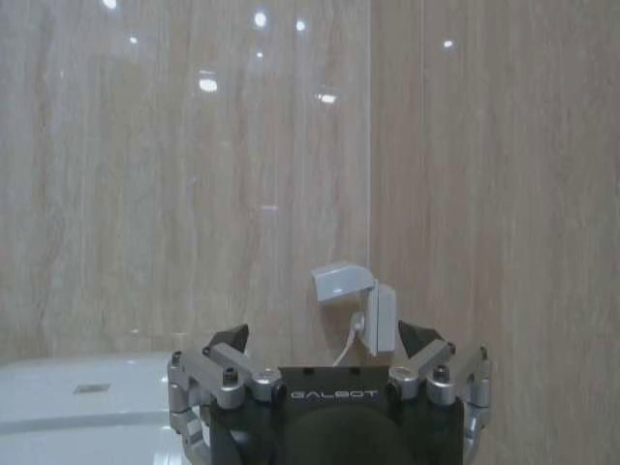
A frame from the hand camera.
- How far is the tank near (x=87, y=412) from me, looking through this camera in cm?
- I'd estimate 33.0 centimeters.
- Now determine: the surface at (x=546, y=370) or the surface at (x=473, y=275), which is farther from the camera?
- It would be the surface at (x=473, y=275).
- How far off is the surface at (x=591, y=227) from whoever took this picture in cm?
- Close to 25.0 centimeters.
